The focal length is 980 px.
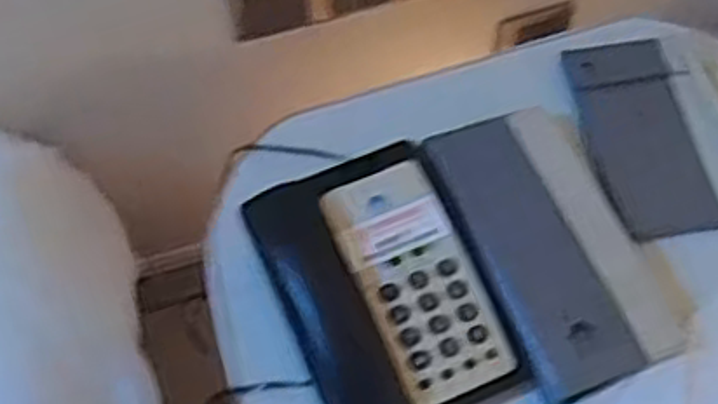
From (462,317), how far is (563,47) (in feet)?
0.979

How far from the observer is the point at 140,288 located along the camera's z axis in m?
1.149

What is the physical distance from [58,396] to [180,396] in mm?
304

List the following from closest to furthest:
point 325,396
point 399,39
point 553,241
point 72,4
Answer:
point 325,396
point 553,241
point 72,4
point 399,39

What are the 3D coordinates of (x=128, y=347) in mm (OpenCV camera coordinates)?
(-213, 134, 905)

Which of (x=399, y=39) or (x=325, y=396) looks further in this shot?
(x=399, y=39)

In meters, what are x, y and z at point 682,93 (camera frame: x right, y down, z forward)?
(0.285, -0.096, 0.875)

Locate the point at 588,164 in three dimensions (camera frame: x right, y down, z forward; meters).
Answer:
(0.190, -0.031, 0.823)

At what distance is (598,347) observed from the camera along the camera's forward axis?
2.455ft

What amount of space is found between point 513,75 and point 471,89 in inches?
1.56

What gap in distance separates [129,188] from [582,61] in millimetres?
533

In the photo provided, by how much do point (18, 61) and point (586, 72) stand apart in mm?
540

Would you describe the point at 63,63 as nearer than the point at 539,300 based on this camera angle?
No

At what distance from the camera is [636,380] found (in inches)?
29.42

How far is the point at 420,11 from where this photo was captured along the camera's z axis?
1100mm

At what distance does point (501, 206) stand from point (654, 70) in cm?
21.0

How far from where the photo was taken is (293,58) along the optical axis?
1074mm

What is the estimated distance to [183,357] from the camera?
1.140 meters

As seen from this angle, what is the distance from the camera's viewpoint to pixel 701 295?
77.4cm

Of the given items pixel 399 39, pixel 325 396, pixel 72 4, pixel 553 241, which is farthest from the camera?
pixel 399 39

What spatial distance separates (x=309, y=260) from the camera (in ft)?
2.416

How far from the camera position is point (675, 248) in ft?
2.623
